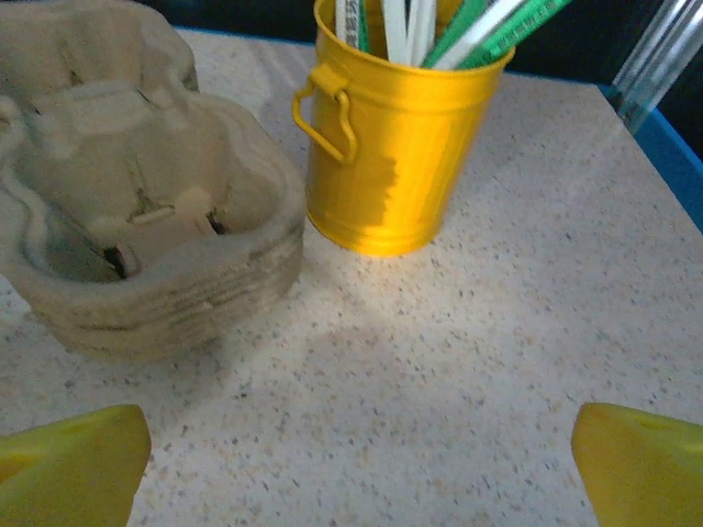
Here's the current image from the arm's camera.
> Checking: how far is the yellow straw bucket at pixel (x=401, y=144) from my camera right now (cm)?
19.3 cm.
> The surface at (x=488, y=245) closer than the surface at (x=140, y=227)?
No.
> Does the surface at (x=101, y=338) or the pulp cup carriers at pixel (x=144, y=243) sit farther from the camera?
The pulp cup carriers at pixel (x=144, y=243).
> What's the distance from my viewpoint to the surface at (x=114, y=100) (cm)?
18.3 cm.
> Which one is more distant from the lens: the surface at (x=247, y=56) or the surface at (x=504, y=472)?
The surface at (x=247, y=56).
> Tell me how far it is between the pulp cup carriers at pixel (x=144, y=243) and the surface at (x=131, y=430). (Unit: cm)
12.1 cm.
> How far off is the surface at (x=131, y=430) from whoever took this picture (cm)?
8.8 cm.
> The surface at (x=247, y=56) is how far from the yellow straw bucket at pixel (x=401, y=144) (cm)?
25.9 cm.
